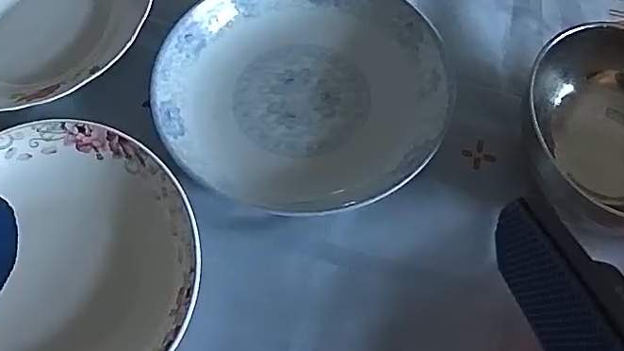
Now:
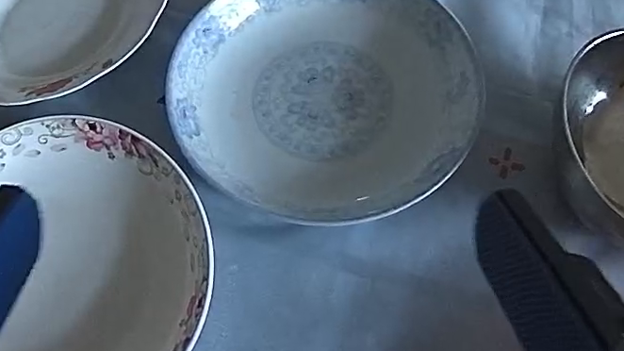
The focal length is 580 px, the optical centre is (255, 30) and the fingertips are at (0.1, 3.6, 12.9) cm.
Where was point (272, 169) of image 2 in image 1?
[253, 166]
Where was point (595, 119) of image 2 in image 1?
[564, 110]
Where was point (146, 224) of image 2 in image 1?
[134, 220]
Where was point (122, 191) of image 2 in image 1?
[109, 190]
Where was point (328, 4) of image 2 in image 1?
[303, 8]
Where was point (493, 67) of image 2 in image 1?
[464, 64]
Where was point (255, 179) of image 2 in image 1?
[237, 176]
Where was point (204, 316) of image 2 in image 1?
[192, 306]
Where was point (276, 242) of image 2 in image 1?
[260, 234]
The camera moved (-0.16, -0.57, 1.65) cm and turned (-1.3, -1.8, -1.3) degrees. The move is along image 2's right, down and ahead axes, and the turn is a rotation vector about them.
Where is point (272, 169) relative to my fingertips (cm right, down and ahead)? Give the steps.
In image 1: (253, 166)
Lens distortion: small
With the camera's turn undone = (253, 166) rotated by (1.3, 1.8, 1.3) degrees = (268, 152)
Parallax in y = 152 - 169 = -17 px
Pixels from centre = 152 - 30 = 122 px
Depth = (focal length * move down - pixels from centre * move ahead) / parallax = (580 * (-0.57) - 122 * 1.65) / (-17) = (-330.6 - 201.3) / (-17) = -531.9 / (-17) = 31.3 cm
Right of the camera: about 1.0 cm
Down from the camera: about 7.7 cm
From the fingertips = (right, down, depth) - fingertips = (1.0, 7.7, 31.3) - (0.1, 3.6, 12.9) = (0.9, 4.1, 18.4) cm
Would closing now pinch that exact spot? no
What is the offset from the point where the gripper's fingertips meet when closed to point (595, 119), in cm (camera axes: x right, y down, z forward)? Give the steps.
In image 1: (564, 110)
Lens distortion: too large to triangulate
Depth: about 28.0 cm
Right of the camera: about 18.9 cm
Down from the camera: about 5.0 cm
From the fingertips = (right, down, depth) - fingertips = (18.9, 5.0, 28.0) - (0.1, 3.6, 12.9) = (18.8, 1.4, 15.1) cm
Would closing now pinch that exact spot? no
